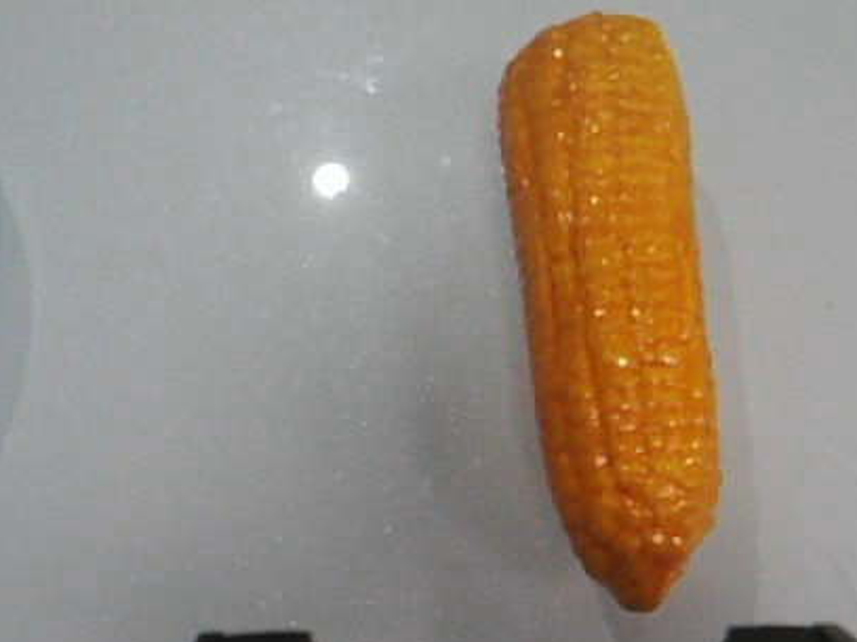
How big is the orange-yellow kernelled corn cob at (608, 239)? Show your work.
True size ~ 13.1 cm
Edges: (580, 18), (656, 604)
Apparent size = sqrt((656 - 580)**2 + (604 - 18)**2) = 591 px
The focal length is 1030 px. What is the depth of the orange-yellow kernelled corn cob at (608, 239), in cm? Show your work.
Distance = focal length * true size / apparent size = 1030 * 13.1 / 591 = 22.8 cm
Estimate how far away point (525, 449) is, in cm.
25.0
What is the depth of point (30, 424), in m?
0.263
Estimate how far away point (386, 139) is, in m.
0.277
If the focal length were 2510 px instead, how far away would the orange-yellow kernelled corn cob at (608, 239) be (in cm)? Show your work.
Distance = focal length * true size / apparent size = 2510 * 13.1 / 591 = 55.6 cm
